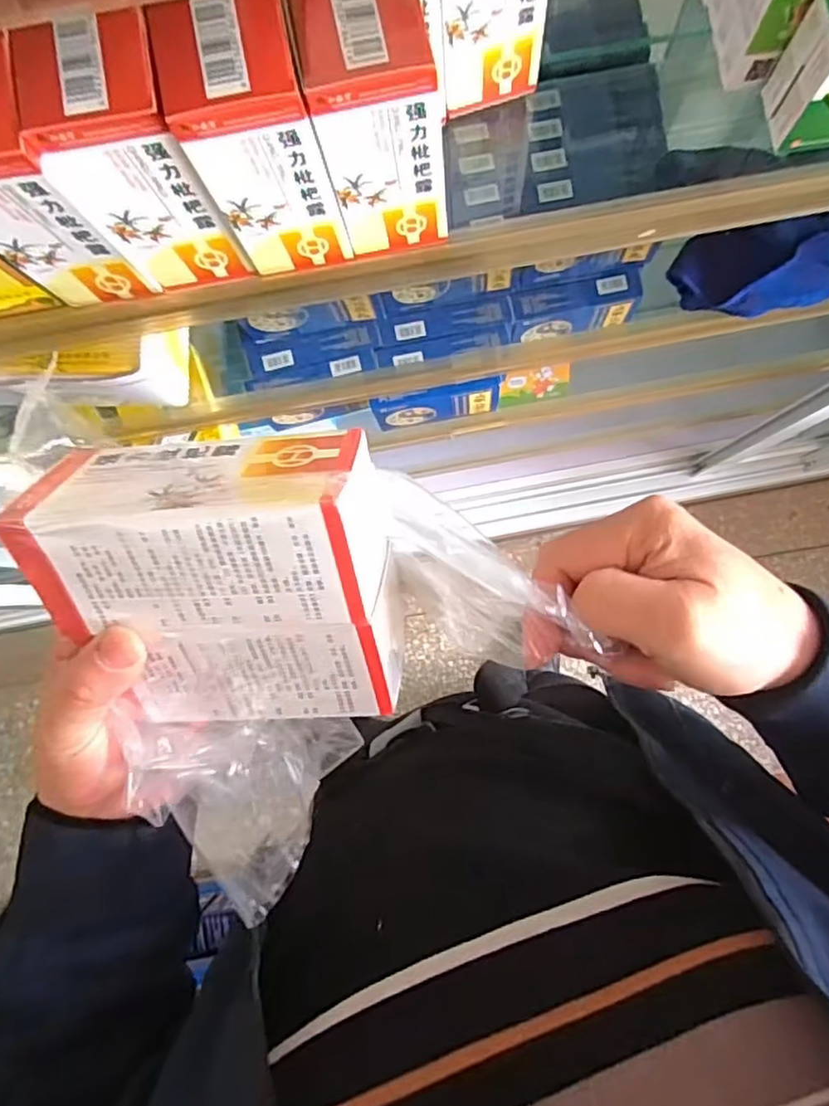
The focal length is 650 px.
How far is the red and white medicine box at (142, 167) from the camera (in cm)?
32.8
